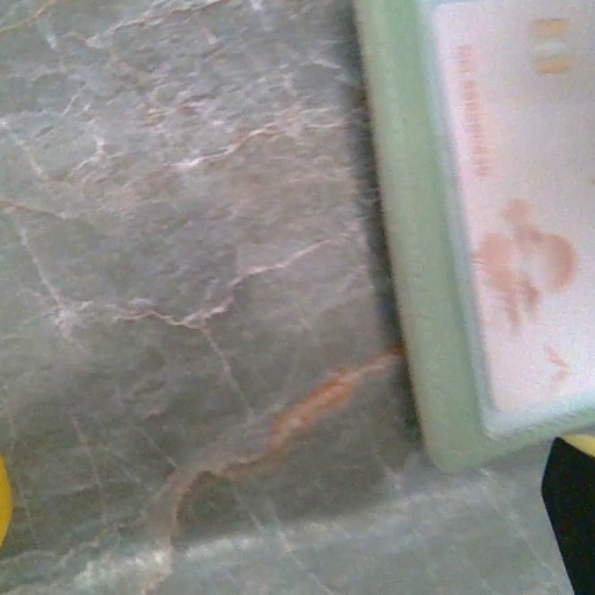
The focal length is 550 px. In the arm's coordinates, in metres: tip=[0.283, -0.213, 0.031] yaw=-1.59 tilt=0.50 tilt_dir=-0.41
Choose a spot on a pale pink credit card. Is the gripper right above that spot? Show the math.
Pale pink credit card: pixel (584, 316)
Spot straight below the gripper: (254, 428)
Gap right in the image ≈ 0.072 m
Gap up in the image ≈ 0.022 m
Image right, in the arm's axes = (cos(yaw), sin(yaw)) = (cos(-1.59), sin(-1.59)) = (-0.019, -1.000)
Image up, in the arm's axes = (-sin(yaw), cos(yaw)) = (1.000, -0.019)
Move = gap right × image right + gap up × image up = 0.072 × (-0.019, -1.000) + 0.022 × (1.000, -0.019) = (0.021, -0.072) m
Goal = tip + move = (0.283, -0.213) + (0.021, -0.072) = (0.304, -0.285) m
Length of the move = √(0.021² + (-0.072)²) = 0.075 m
Lined up (within 0.02 m)? 0.075 ≥ 0.02, so no
